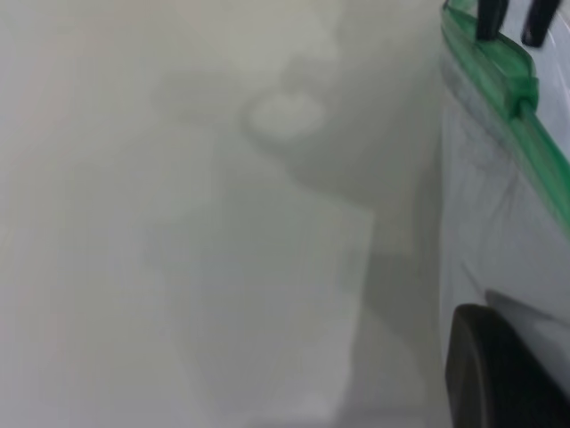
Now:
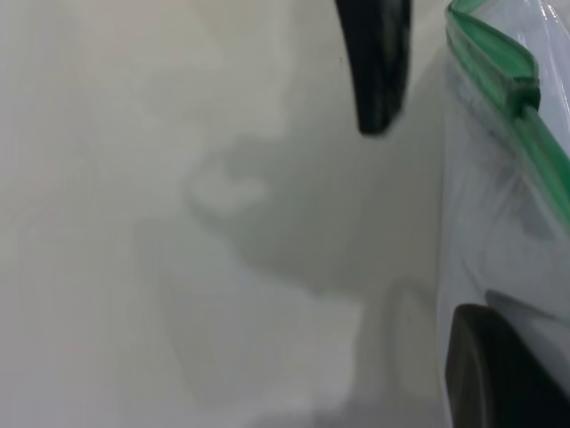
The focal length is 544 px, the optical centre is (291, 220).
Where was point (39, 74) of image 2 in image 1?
[66, 28]
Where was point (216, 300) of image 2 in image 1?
[230, 250]
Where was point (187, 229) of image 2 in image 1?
[204, 182]
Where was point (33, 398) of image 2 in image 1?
[46, 334]
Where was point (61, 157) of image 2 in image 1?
[83, 108]
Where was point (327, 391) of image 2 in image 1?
[335, 341]
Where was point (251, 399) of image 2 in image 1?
[260, 344]
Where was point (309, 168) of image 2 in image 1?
[326, 128]
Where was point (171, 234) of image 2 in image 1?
[188, 185]
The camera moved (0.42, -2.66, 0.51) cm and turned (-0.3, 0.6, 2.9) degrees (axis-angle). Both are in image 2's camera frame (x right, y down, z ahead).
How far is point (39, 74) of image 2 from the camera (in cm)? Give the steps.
In image 1: (66, 28)
Lens distortion: small
Corrected for the turn = (66, 28) rotated by (0.3, -0.6, -2.9) degrees = (49, 36)
Shift in y = 36 − 74 = -38 px
Pixels from centre = 36 − 220 = -184 px
Depth = (focal length × move down − pixels from centre × move ahead) ÷ shift = (544 × (-2.66) − (-184) × 0.51) ÷ (-38) = (-1447.04 − (-93.84)) ÷ (-38) = -1353.2 ÷ (-38) = 35.6 cm
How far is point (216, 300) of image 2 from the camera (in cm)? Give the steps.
In image 1: (230, 250)
Lens distortion: small
Corrected for the turn = (230, 250) rotated by (0.3, -0.6, -2.9) degrees = (226, 250)
Shift in y = 250 − 300 = -50 px
Pixels from centre = 250 − 220 = 30 px
Depth = (focal length × move down − pixels from centre × move ahead) ÷ shift = (544 × (-2.66) − 30 × 0.51) ÷ (-50) = (-1447.04 − 15.3) ÷ (-50) = -1462.34 ÷ (-50) = 29.2 cm
